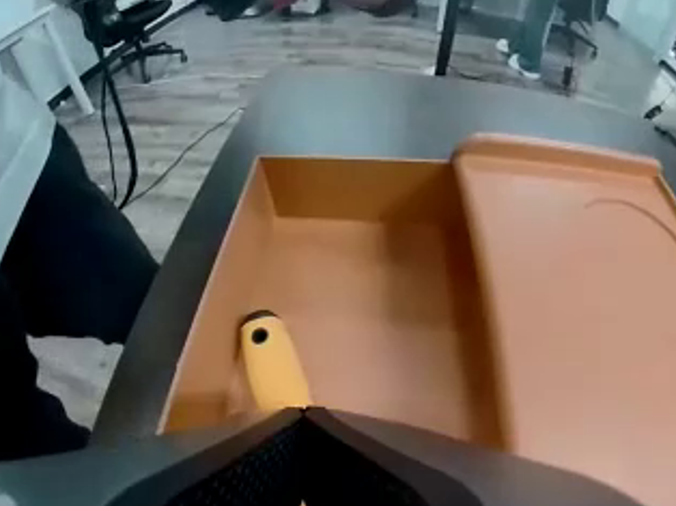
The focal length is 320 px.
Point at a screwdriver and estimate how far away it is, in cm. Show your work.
Location: (263, 352)
Edges: (241, 372), (298, 353)
Size in pixels = √((298 − 241)² + (372 − 353)²) = 60 px
True size ≈ 3.1 cm
Distance from the camera = focal length × true size ÷ size in pixels = 320 × 3.1 ÷ 60 = 16.5 cm
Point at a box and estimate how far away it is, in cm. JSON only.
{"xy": [360, 259], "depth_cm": 20.7}
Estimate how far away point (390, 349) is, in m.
0.17
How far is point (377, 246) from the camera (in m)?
0.21
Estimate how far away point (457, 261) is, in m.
0.20
